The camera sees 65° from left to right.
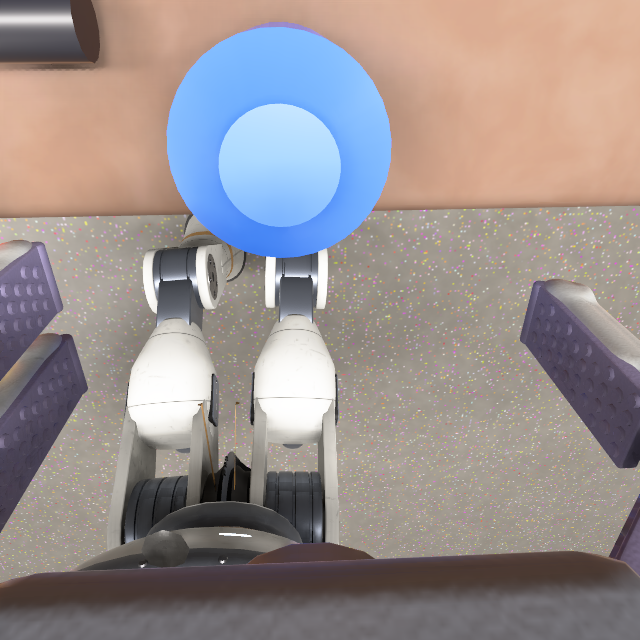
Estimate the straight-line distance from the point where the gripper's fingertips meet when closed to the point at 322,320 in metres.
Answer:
1.11

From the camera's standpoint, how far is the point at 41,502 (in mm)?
1524

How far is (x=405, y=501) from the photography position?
1.62 metres

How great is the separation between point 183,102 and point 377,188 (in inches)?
2.54

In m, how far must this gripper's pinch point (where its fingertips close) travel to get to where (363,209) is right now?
0.05

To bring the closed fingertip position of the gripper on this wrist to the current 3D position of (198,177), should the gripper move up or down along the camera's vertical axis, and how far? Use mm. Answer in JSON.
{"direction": "up", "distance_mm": 42}

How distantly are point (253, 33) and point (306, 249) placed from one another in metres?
0.07

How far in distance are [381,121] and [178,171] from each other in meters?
0.07

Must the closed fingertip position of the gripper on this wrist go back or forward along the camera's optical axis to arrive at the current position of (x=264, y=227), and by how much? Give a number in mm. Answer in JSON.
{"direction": "forward", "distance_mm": 28}

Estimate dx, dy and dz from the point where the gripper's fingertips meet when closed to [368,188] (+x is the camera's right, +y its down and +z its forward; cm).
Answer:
(2.1, -4.1, 2.8)

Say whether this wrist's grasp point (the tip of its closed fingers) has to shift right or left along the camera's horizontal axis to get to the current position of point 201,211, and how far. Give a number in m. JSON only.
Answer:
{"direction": "left", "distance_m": 0.034}

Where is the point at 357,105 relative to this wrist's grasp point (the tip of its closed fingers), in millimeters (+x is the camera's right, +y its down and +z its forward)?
(16, -61, 14)

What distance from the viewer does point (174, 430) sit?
0.58 m

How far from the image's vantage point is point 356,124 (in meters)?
0.15

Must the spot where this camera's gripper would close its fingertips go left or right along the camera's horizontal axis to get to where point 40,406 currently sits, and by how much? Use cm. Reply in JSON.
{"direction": "left", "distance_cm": 5.9}

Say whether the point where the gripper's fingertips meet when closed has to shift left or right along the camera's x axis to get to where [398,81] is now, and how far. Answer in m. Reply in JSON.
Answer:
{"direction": "right", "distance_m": 0.042}

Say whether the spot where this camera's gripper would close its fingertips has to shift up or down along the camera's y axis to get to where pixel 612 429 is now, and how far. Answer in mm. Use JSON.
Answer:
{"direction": "down", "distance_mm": 23}

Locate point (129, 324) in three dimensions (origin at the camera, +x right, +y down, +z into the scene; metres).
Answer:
(-0.462, 0.011, 1.215)

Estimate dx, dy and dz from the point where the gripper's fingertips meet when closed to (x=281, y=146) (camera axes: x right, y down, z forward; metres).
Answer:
(-0.006, -0.047, 0.008)

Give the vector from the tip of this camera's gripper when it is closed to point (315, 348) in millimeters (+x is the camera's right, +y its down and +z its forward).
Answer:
(-1, 37, 487)
